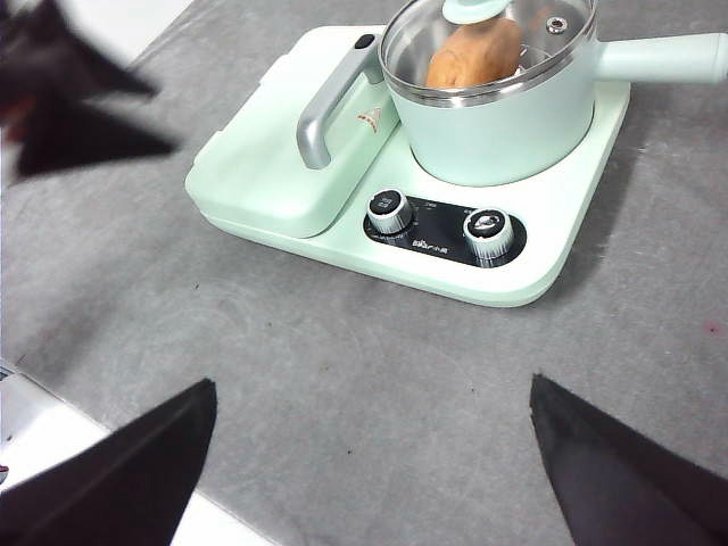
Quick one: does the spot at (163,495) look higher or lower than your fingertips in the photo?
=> Lower.
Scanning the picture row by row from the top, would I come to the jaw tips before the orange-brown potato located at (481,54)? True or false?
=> False.
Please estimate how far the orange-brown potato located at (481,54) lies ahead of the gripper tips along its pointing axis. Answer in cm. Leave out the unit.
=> 29.6
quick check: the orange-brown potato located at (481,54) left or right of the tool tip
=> right
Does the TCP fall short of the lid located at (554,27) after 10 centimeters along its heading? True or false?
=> True.
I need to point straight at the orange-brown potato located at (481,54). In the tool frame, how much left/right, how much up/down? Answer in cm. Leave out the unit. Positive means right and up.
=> (+7.7, +8.4)
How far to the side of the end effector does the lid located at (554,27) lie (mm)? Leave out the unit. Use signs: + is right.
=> +125
